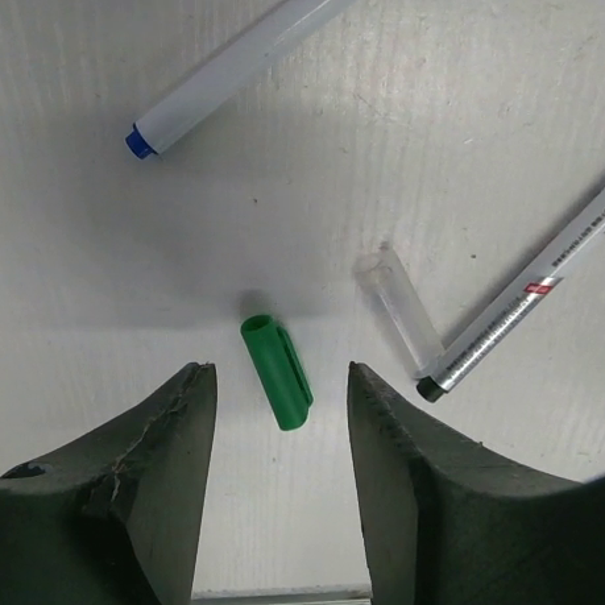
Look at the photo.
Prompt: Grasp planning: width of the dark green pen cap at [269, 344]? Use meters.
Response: 0.015 meters

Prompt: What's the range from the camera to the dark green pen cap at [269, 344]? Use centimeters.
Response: 16.3 centimeters

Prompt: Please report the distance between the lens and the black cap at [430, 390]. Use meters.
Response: 0.177 meters

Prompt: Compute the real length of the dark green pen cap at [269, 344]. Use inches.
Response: 1.6 inches

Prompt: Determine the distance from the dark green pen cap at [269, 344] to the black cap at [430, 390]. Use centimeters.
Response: 5.9 centimeters

